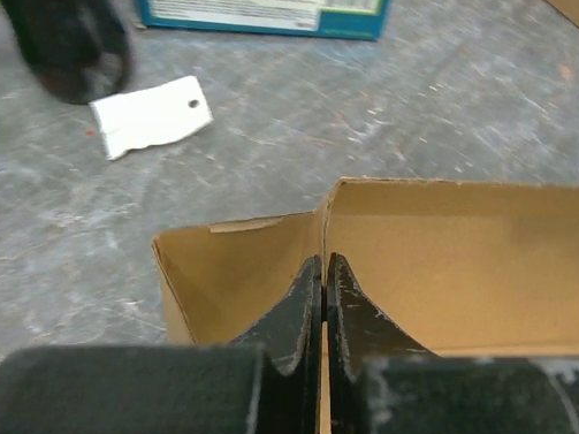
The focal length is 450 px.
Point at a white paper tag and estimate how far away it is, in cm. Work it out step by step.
Position in the image: (155, 116)
Edges: (101, 131), (205, 101)
Size in pixels = √((205 − 101)² + (131 − 101)²) = 108 px
Real size ≈ 6.7 cm
Distance from the camera = focal length × real size ÷ size in pixels = 450 × 6.7 ÷ 108 = 27.9 cm
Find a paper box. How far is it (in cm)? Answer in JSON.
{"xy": [493, 264], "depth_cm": 20.6}
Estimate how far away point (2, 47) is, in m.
0.305
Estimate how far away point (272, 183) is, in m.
0.287
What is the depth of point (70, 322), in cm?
22.6
